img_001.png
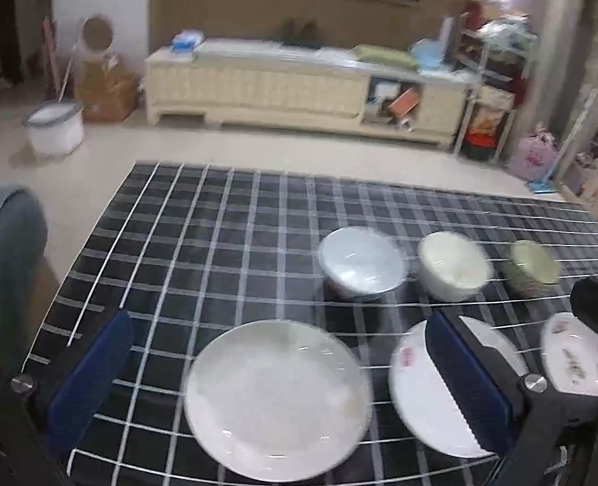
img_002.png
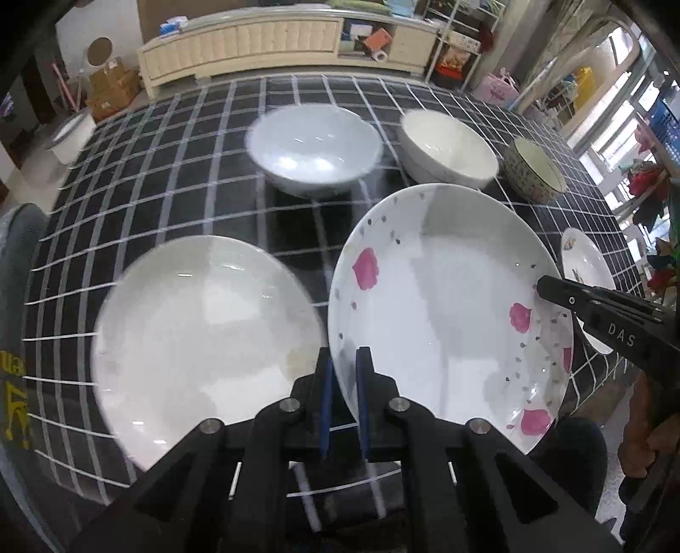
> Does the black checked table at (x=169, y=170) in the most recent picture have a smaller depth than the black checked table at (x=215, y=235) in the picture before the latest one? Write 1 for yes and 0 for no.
1
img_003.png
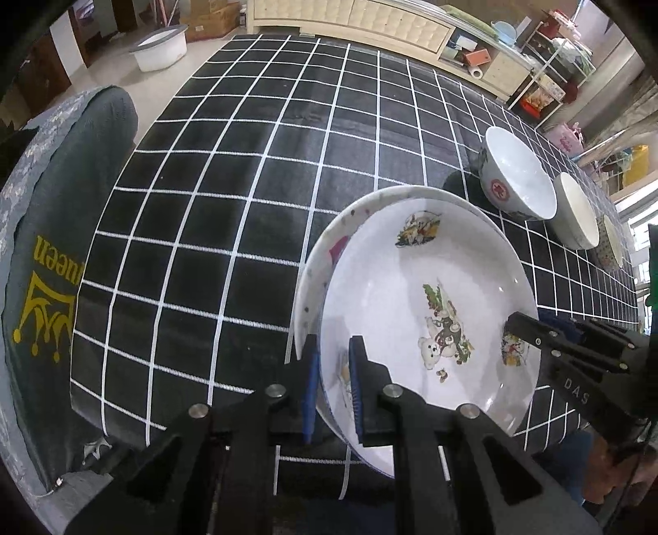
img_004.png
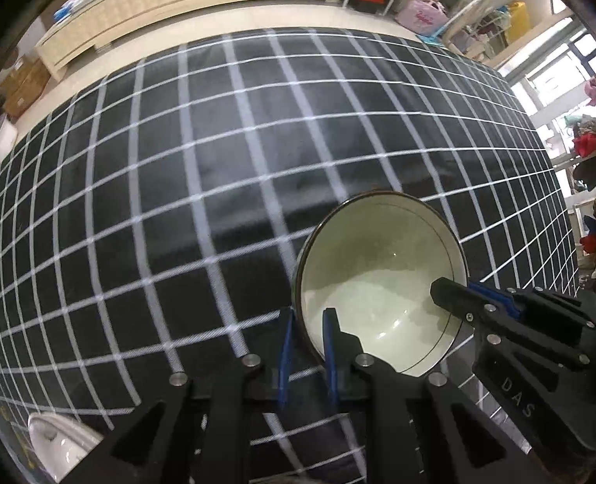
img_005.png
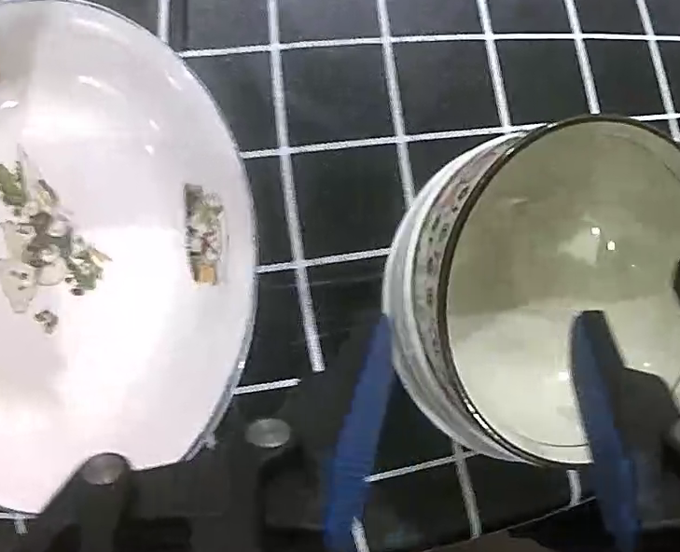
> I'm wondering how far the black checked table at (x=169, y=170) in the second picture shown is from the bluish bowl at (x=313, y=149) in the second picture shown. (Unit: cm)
About 16.7 cm.
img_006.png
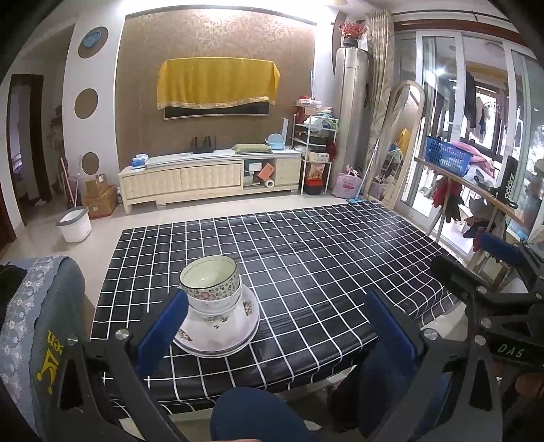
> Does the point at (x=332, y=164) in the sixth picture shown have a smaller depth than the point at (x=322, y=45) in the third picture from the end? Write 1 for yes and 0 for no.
0
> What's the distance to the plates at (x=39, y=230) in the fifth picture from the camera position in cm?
About 21.6 cm.
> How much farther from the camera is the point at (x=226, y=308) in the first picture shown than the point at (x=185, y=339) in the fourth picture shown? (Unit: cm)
28.1 cm.
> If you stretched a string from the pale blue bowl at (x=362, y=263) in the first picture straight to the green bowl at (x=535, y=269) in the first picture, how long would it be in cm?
About 30.2 cm.
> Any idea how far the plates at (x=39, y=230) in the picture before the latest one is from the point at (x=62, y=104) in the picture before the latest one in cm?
About 5.1 cm.
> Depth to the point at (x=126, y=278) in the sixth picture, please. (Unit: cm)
About 43.3 cm.
